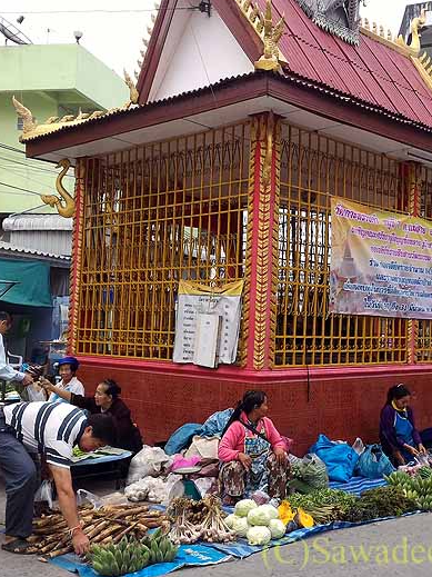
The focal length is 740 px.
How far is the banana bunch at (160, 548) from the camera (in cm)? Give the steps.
Edges: (143, 544), (178, 545)
Actual size ~ 25.2 cm
Size in pixels = sqrt((178 - 143)**2 + (545 - 544)**2) = 35 px
Depth = focal length * actual size / size in pixels = 740 * 25.2 / 35 = 532.8 cm
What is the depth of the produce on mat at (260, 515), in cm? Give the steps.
Edges: (247, 515), (278, 515)
Actual size ~ 25.0 cm
Size in pixels = 278 - 247 = 31 px
Depth = focal length * actual size / size in pixels = 740 * 25.0 / 31 = 596.8 cm
